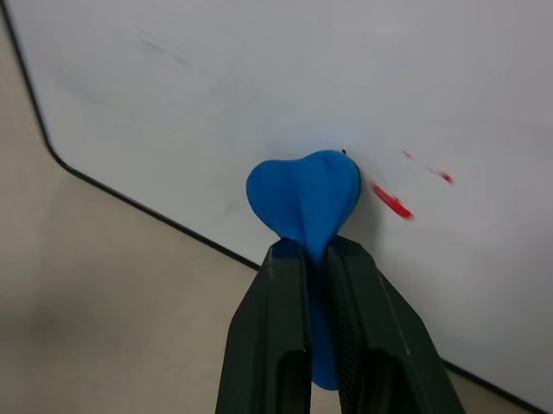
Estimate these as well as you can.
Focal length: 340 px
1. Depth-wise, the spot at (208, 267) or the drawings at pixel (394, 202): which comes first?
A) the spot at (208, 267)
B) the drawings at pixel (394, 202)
B
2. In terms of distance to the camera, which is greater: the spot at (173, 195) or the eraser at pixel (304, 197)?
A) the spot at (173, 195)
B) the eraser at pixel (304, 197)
A
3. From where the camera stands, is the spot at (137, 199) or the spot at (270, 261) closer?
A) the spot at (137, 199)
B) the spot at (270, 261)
B
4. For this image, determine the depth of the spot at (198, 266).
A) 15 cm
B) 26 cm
A
